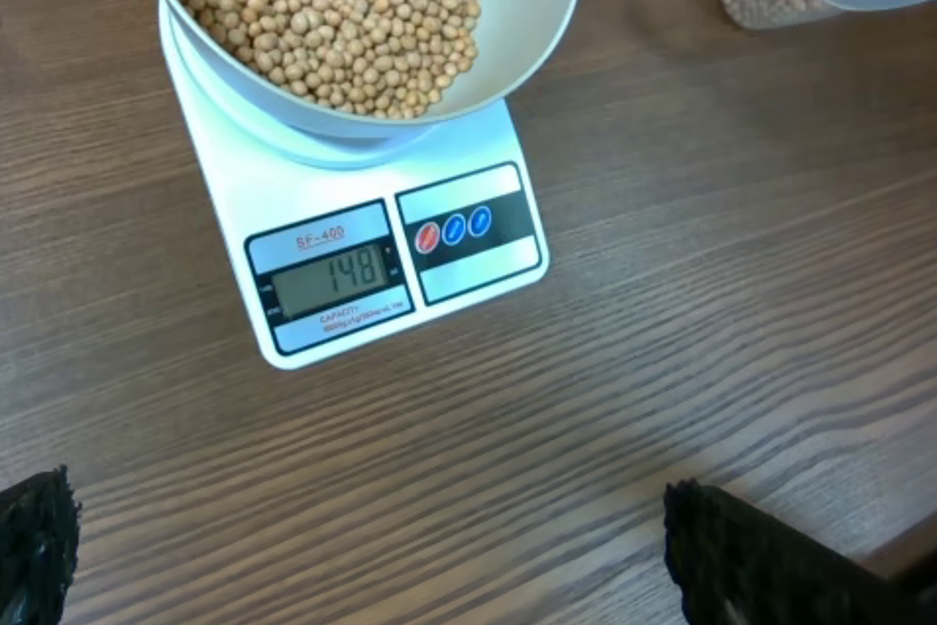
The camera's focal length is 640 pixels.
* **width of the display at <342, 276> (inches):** 0.8
